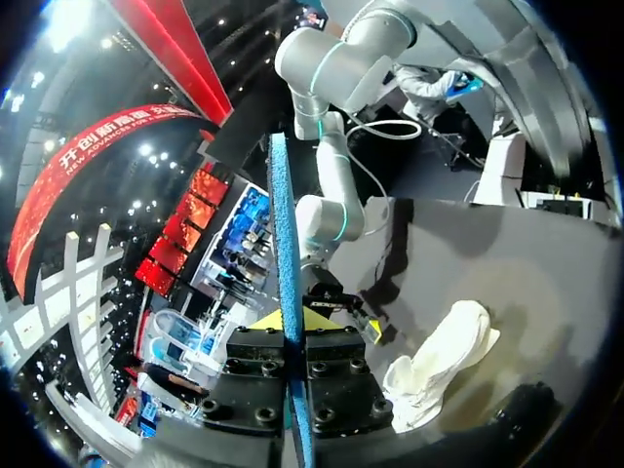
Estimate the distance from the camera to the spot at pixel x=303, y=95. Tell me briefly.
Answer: The camera is 1 foot from the spot at pixel x=303, y=95.
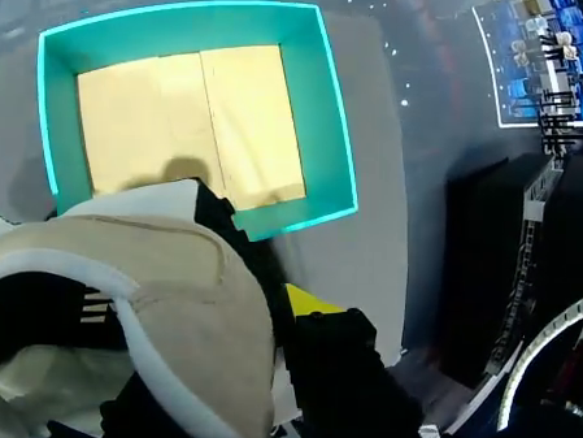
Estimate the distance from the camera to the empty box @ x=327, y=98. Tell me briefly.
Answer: The camera is 1 foot from the empty box @ x=327, y=98.
